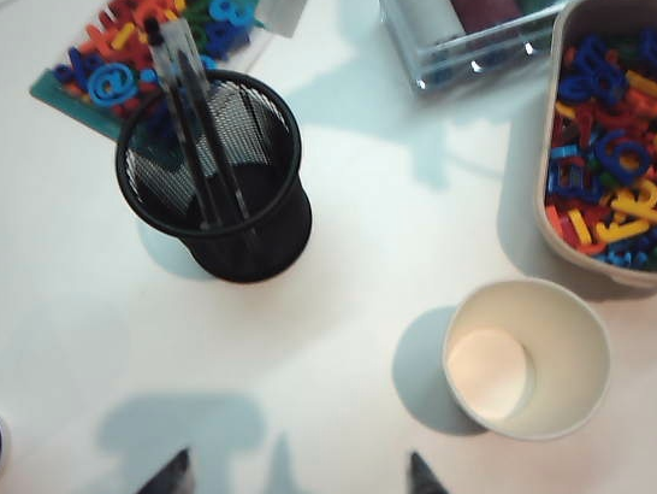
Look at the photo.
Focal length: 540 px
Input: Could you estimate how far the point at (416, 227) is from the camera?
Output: About 35.4 cm.
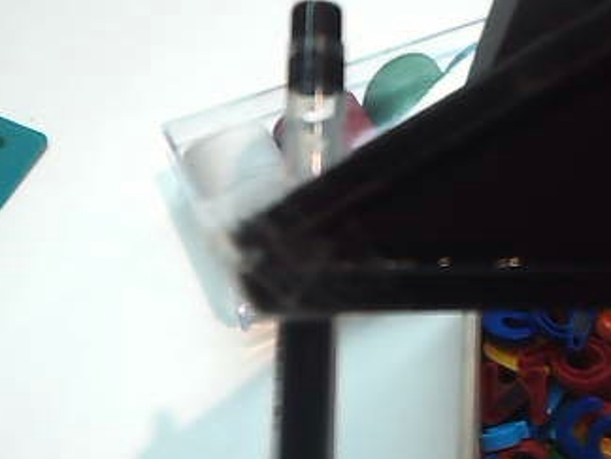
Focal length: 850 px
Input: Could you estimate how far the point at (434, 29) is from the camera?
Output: About 41.5 cm.
